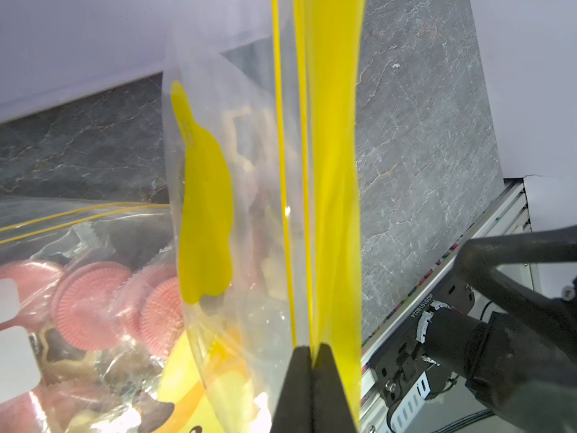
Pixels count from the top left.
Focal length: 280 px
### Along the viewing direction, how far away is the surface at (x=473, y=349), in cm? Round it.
approx. 27 cm

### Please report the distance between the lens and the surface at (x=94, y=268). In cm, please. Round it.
approx. 17 cm

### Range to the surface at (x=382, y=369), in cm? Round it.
approx. 32 cm

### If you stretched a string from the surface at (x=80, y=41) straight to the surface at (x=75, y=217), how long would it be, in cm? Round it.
approx. 10 cm

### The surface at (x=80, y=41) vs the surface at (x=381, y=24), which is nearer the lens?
the surface at (x=80, y=41)

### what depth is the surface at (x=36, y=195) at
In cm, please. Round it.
approx. 17 cm

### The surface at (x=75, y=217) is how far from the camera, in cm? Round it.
approx. 18 cm

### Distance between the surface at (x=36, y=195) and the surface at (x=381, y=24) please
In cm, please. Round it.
approx. 32 cm

